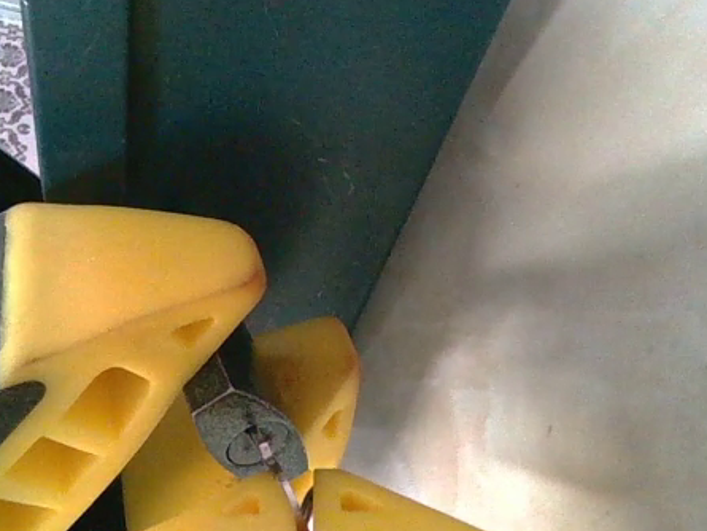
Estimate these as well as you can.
- Depth ordering question: the small grey padlock at (x=247, y=436) in front of point (x=337, y=414) relative to the camera?
- Yes.
- Where along the depth axis is the thin metal key at (x=288, y=493), counting from the camera?
- Approximately 8.2 centimeters.
- What's the depth of point (x=89, y=274) in this frame?
- Approximately 8.5 centimeters.
- Distance, the small grey padlock at (x=247, y=436) to the thin metal key at (x=288, y=493)?
- Approximately 2.0 centimeters.
- Can you tell how far point (x=647, y=69) is from the camera?
- Approximately 9.7 centimeters.
- Of the two, point (x=529, y=3) and point (x=19, y=310), which is closest to the camera?
- Point (x=19, y=310).
- Point (x=194, y=374) — depth?
- Approximately 9.8 centimeters.
- How far away from the viewer does point (x=552, y=50) sit?
- Approximately 11.7 centimeters.
